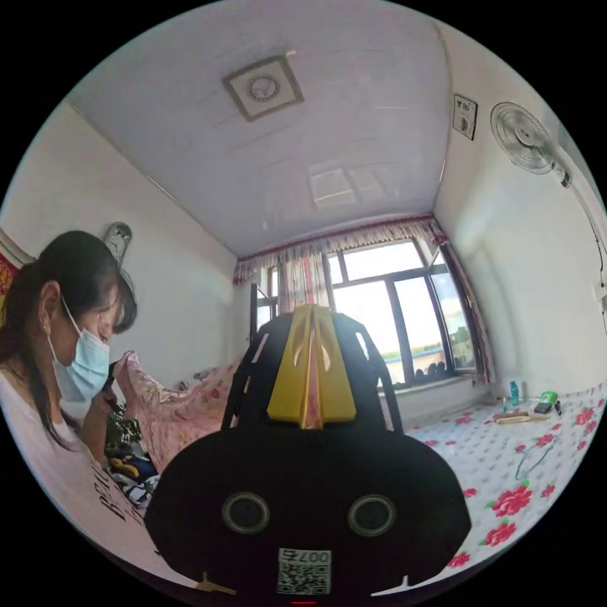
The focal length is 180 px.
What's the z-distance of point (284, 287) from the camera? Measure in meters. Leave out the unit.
2.707
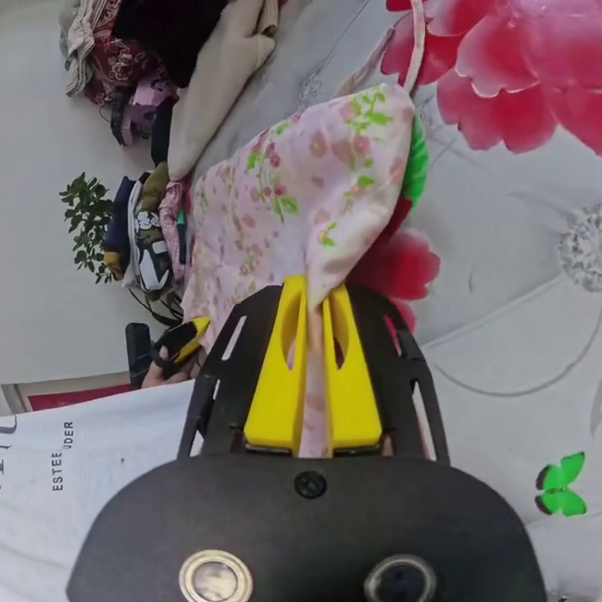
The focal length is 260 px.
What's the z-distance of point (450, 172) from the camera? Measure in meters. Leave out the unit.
0.107
